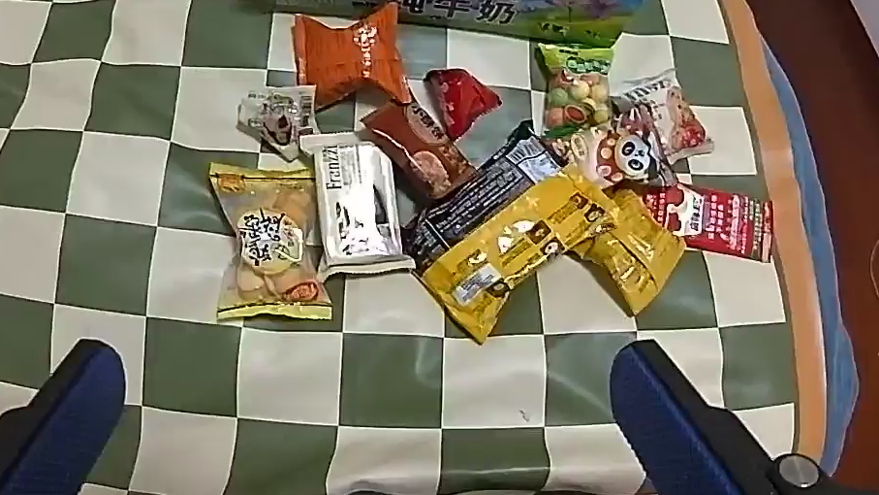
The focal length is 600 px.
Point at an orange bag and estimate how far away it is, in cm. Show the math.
Pixel: (335, 59)
Opposite edges: (296, 66), (398, 52)
Apparent size = √((398 - 296)² + (66 - 52)²) = 103 px
True size ≈ 8.1 cm
Distance = focal length × true size / apparent size = 600 × 8.1 / 103 = 47.2 cm
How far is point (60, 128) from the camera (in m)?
0.445
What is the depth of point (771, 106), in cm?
48.3
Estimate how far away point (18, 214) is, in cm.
41.5
